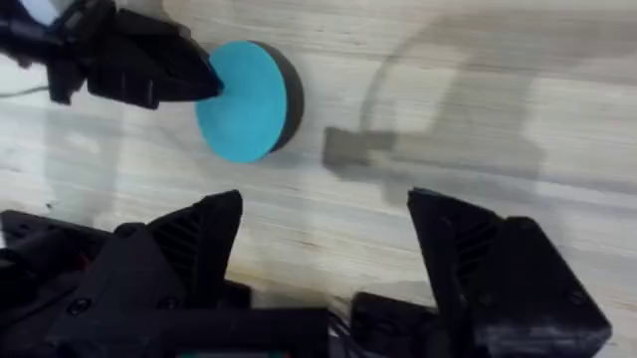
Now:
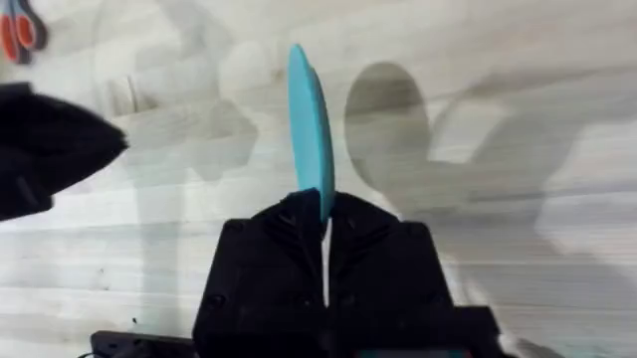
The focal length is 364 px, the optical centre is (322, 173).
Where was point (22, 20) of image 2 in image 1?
out of view
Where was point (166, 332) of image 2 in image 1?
[83, 222]
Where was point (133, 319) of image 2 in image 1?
[47, 205]
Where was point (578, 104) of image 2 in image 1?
[498, 92]
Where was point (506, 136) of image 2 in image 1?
[432, 106]
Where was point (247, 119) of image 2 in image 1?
[188, 26]
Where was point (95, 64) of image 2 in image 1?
out of view
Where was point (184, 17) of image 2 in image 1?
out of view
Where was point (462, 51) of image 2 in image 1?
[415, 13]
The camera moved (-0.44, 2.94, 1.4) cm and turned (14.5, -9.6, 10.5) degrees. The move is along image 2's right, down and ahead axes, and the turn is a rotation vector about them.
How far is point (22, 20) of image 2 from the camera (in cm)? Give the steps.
Same point in image 1: out of view, so can't triangulate
Depth by eye: about 48.4 cm
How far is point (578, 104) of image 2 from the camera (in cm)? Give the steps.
Same point in image 1: (498, 92)
Lens distortion: small
Without the rotation = (498, 92) rotated by (-14.5, 9.6, -10.5) degrees = (561, 144)
Disparity in y = 144 - 104 = 40 px
Pixels from centre = 144 - 173 = -29 px
Depth = (focal length * move down - pixels from centre * move ahead) / disparity = (364 * 2.94 - (-29) * 1.4) / 40 = (1070.16 - (-40.6)) / 40 = 1110.76 / 40 = 27.8 cm
